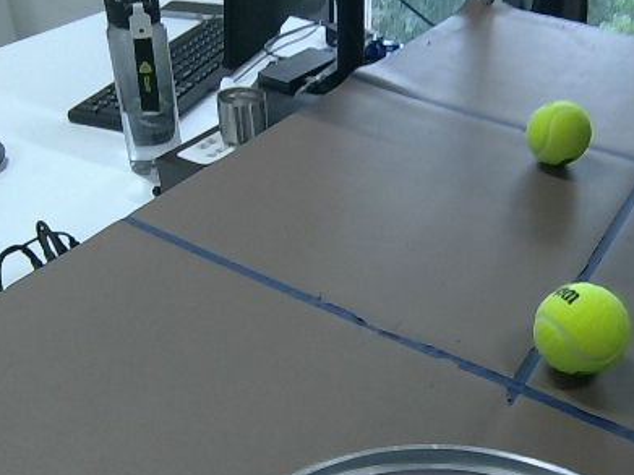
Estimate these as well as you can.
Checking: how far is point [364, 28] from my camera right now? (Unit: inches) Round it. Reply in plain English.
Estimated at 45 inches.

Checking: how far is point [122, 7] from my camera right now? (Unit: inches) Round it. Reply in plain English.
Estimated at 35 inches.

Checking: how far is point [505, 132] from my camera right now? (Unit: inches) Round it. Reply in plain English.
Estimated at 35 inches.

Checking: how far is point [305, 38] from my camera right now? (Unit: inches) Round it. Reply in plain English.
Estimated at 54 inches.

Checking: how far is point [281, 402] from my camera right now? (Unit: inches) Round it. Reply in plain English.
Estimated at 21 inches.

